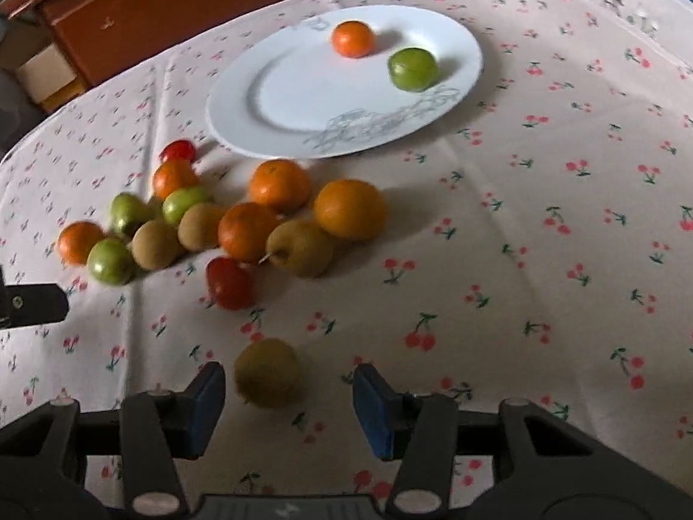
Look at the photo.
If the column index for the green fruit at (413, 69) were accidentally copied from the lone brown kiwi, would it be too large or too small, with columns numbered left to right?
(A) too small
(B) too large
A
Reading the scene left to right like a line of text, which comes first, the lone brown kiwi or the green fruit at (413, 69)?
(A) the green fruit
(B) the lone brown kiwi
B
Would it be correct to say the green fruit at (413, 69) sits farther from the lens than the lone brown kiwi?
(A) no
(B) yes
B
